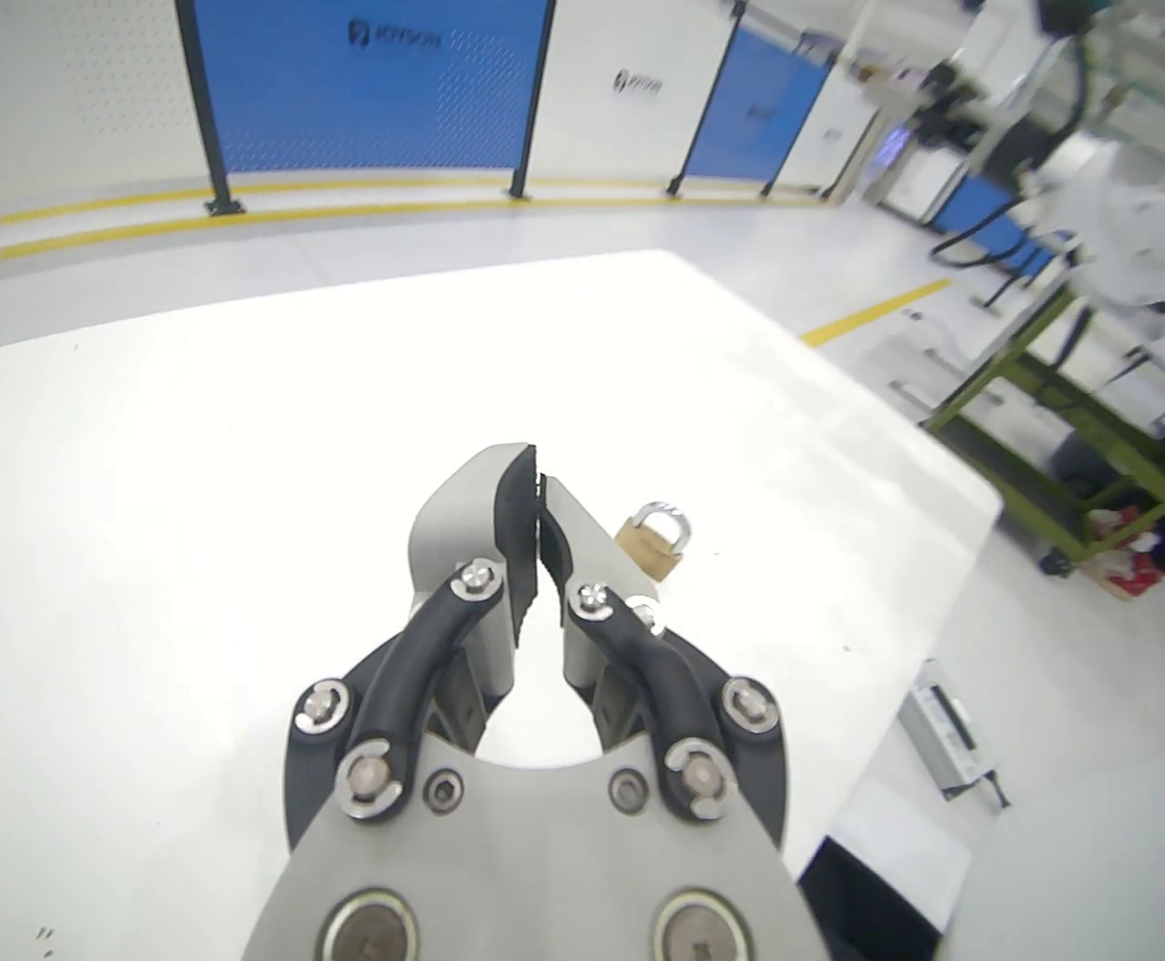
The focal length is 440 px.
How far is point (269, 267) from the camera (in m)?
1.442
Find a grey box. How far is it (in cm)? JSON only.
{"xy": [947, 740], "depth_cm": 87.3}
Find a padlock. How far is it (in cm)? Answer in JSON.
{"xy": [647, 545], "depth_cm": 29.4}
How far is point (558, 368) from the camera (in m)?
0.443
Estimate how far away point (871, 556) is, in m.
0.381
